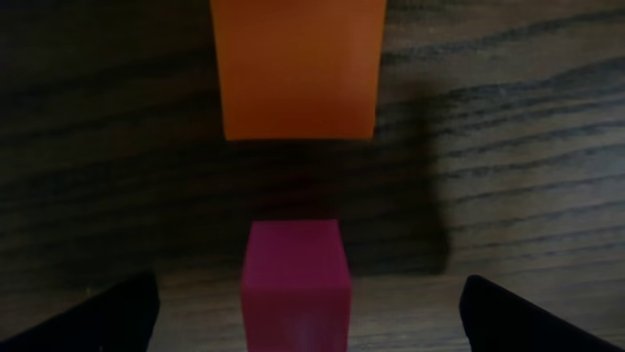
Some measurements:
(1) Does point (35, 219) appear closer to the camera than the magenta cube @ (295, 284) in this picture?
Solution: no
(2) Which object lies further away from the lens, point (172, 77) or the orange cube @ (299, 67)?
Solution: point (172, 77)
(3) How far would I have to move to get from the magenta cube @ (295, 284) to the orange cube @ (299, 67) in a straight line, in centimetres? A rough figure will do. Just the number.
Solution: 5
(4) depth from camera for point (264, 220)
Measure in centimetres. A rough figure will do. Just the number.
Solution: 9
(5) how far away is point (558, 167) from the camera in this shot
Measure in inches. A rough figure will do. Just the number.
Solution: 4
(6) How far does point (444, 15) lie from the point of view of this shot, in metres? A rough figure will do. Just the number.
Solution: 0.07
